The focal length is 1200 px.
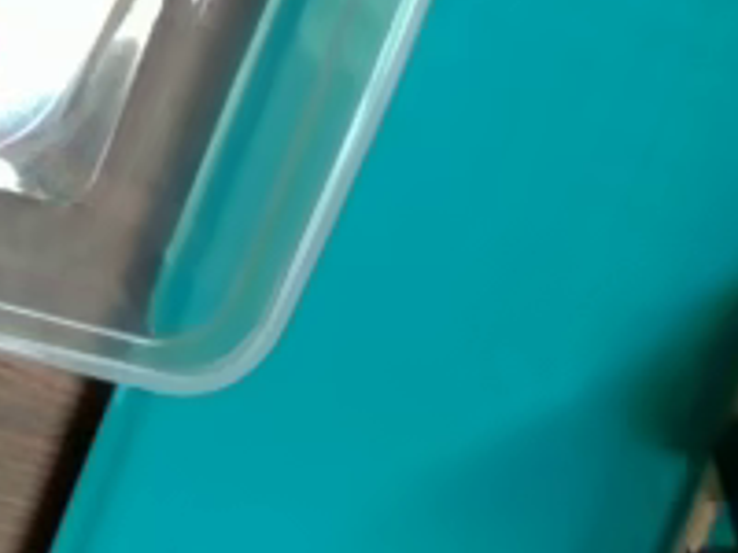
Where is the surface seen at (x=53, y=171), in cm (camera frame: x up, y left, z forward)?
(2.8, 8.4, 31.0)

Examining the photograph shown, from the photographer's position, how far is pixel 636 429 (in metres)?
0.427

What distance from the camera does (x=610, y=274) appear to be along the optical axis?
1.326ft

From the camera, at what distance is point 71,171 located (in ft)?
1.026

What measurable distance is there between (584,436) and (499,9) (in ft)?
0.475

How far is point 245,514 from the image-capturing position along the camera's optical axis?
0.368m

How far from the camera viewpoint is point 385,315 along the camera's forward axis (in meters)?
0.370

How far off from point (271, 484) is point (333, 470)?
0.021m

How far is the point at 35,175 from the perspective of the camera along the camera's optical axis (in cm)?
30.8

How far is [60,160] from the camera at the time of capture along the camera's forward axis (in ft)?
1.017

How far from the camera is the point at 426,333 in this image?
37.9cm

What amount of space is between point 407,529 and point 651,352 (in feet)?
0.323

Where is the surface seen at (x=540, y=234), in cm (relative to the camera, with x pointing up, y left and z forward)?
(1.4, -5.0, 38.8)

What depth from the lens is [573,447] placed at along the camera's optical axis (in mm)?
418

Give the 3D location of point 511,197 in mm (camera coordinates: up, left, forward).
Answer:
(25, -40, 379)

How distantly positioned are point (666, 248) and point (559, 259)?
0.039m
